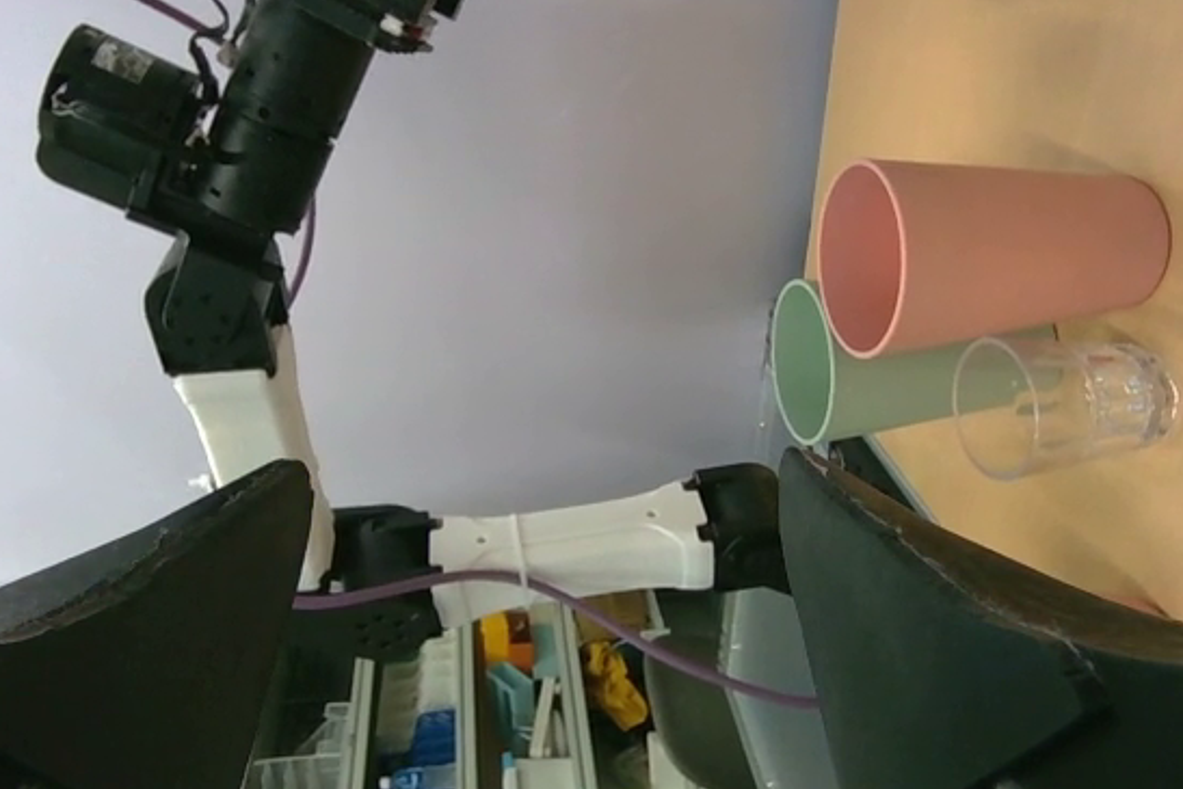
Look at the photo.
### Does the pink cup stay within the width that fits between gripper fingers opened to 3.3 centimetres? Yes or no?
no

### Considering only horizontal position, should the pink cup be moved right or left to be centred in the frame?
left

